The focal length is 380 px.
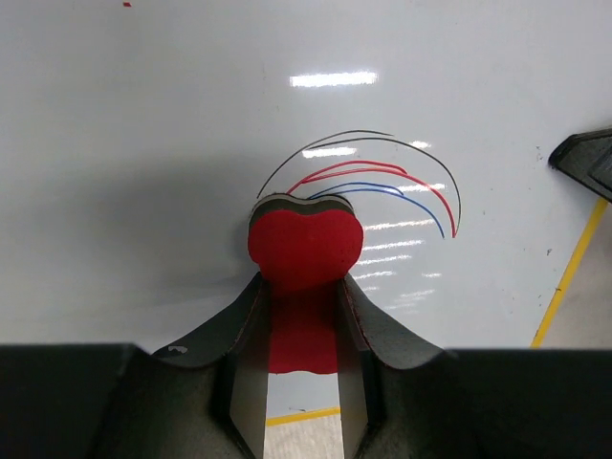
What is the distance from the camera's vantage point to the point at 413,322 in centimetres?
17.4

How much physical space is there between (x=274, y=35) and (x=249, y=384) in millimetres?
94

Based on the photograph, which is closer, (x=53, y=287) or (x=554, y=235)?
(x=53, y=287)

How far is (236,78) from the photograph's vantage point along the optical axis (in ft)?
0.359

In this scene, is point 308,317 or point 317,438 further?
point 317,438

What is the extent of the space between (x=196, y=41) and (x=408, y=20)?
6.3 cm

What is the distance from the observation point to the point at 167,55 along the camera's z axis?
103 mm

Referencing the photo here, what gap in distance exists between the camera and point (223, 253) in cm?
13.4

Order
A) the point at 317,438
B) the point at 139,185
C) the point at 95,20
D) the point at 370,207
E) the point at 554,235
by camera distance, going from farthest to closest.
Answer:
the point at 317,438 → the point at 554,235 → the point at 370,207 → the point at 139,185 → the point at 95,20

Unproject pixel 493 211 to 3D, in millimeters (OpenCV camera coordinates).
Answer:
(75, -10, 151)

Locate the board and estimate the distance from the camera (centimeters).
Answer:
(172,143), 11.3 centimeters

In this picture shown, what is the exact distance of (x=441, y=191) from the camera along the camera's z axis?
14.1cm

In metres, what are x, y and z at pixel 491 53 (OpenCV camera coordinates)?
(0.061, -0.060, 0.123)

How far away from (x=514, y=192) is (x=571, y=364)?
133mm

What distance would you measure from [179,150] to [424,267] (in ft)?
0.343

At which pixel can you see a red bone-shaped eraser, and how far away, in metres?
(304, 244), 0.123 metres

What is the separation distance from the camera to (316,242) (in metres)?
0.123

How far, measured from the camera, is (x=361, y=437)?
0.232 feet

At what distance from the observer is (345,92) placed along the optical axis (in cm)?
11.9
